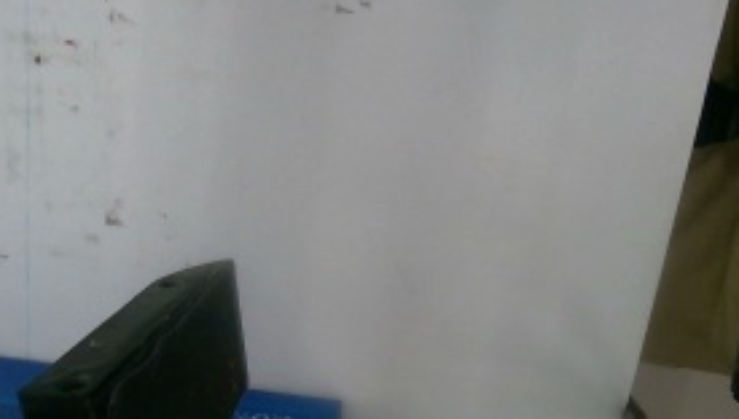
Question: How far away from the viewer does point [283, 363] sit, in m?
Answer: I'd say 0.29 meters.

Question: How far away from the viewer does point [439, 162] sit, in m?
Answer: I'd say 0.27 meters.

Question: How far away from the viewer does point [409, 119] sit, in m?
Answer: I'd say 0.26 meters.

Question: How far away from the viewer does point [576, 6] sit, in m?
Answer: I'd say 0.25 meters.

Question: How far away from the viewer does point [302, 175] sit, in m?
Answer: I'd say 0.27 meters.

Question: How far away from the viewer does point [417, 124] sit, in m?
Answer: I'd say 0.26 meters.

